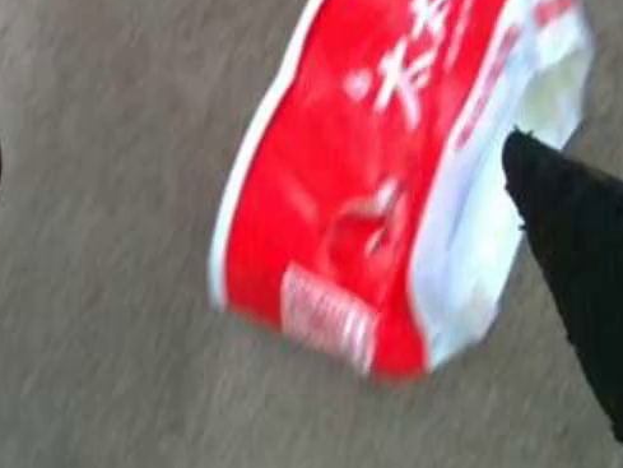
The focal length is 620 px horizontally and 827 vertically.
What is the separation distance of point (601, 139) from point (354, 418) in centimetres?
11.5

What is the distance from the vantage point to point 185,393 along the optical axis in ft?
0.786

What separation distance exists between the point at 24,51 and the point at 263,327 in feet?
0.431

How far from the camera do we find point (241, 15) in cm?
23.7

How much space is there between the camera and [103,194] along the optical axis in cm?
24.1

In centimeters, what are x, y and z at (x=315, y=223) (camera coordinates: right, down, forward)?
(0.0, -0.3, 21.2)

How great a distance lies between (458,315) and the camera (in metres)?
0.218

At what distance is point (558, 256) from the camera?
0.116 m

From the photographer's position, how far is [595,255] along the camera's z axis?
0.351ft

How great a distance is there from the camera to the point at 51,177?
24.1cm

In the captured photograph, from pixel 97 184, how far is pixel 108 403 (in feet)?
0.216

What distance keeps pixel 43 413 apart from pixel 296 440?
0.101 meters

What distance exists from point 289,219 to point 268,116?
29 mm

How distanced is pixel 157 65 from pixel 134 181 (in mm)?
36

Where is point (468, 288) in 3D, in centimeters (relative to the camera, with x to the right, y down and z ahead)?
(5.0, 1.3, 21.9)

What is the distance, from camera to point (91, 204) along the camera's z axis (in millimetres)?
241

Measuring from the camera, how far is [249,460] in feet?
0.780

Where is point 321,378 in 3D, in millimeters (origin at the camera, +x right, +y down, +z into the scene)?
(2, 40, 238)
